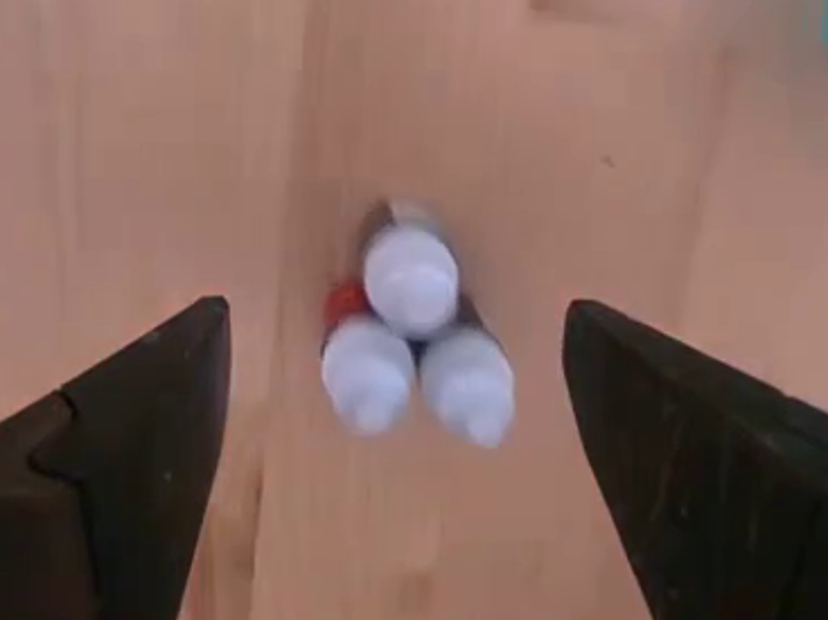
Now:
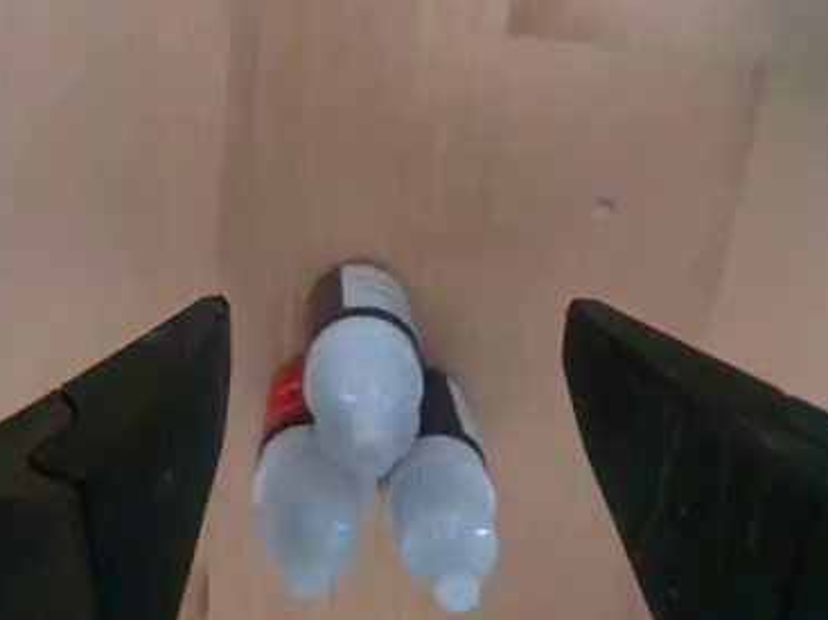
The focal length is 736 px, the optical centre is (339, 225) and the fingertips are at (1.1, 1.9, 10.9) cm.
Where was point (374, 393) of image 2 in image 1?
[421, 282]
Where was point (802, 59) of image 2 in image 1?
[762, 42]
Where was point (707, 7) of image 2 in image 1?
out of view
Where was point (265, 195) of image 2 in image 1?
[329, 143]
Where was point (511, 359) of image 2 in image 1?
[525, 288]
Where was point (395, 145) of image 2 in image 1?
[438, 105]
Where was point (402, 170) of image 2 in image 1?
[442, 125]
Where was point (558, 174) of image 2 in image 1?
[567, 136]
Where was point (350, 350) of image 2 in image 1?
[402, 253]
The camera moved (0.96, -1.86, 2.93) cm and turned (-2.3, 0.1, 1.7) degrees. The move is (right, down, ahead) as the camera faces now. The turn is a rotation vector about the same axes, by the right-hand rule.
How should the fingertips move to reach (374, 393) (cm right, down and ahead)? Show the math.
Same point in image 1: (421, 282)
Lens distortion: small
Without the rotation = (421, 282) rotated by (2.3, -0.1, -1.7) degrees = (421, 250)
Shift in y = 250 - 393 = -143 px
Pixels from centre = 250 - 225 = 25 px
Depth = (focal length · move down - pixels from centre · move ahead) / shift = (736 · (-1.86) - 25 · 2.93) / (-143) = (-1368.96 - 73.25) / (-143) = -1442.21 / (-143) = 10.1 cm
Right of the camera = (x - centre x) · depth / focal length = (374 - 339) · 10.1 / 736 = 0.5 cm
Down from the camera = (y - centre y) · depth / focal length = (393 - 225) · 10.1 / 736 = 2.3 cm
From the fingertips = (right, down, depth) - fingertips = (0.5, 2.3, 10.1) - (1.1, 1.9, 10.9) = (-0.6, 0.4, -0.8) cm
Is that point where the fingertips would close? yes
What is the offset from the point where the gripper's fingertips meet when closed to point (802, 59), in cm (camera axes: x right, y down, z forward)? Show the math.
Same point in image 1: (762, 42)
Lens distortion: small
Without the rotation = (762, 42) rotated by (2.3, -0.1, -1.7) degrees = (759, -2)
Shift in y = -2 - 59 = -61 px
Pixels from centre = -2 - 225 = -227 px
Depth = (focal length · move down - pixels from centre · move ahead) / shift = (736 · (-1.86) - (-227) · 2.93) / (-61) = (-1368.96 - (-665.11)) / (-61) = -703.85 / (-61) = 11.5 cm
Right of the camera = (x - centre x) · depth / focal length = (802 - 339) · 11.5 / 736 = 7.2 cm
Down from the camera = (y - centre y) · depth / focal length = (59 - 225) · 11.5 / 736 = -2.6 cm
From the fingertips = (right, down, depth) - fingertips = (7.2, -2.6, 11.5) - (1.1, 1.9, 10.9) = (6.1, -4.5, 0.6) cm
Is that point where the fingertips would close? no
